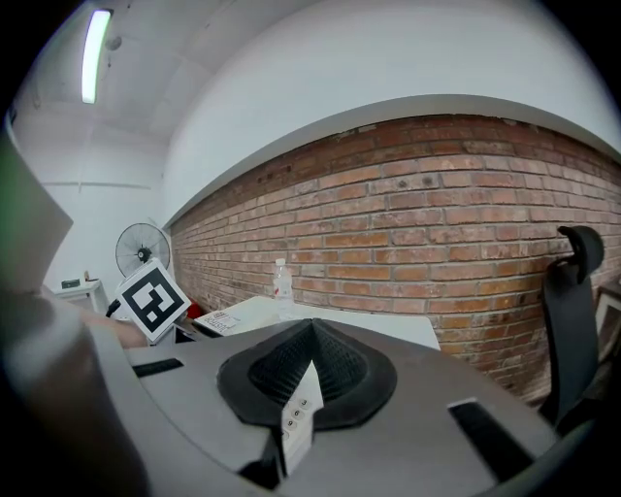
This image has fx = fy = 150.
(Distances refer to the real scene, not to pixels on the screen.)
spatial distance the spot at <353, 365> to the spot at <387, 366>: 0.019 m
the spot at <248, 210> depth from viewpoint: 0.785 m
direct distance the spot at <248, 210>–the spot at <399, 162>: 0.757 m
